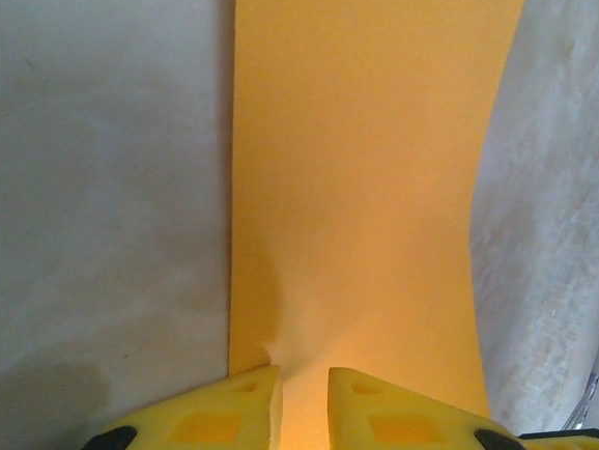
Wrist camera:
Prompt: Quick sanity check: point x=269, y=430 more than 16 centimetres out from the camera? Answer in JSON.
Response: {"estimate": false}

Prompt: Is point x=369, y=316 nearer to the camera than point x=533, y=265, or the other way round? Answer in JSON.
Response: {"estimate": "point x=369, y=316"}

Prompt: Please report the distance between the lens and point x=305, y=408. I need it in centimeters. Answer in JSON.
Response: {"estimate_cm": 10.2}

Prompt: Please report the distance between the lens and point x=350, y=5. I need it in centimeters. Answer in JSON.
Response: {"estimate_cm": 8.1}

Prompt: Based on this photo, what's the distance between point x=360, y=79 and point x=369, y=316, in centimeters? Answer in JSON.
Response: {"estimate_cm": 6.1}

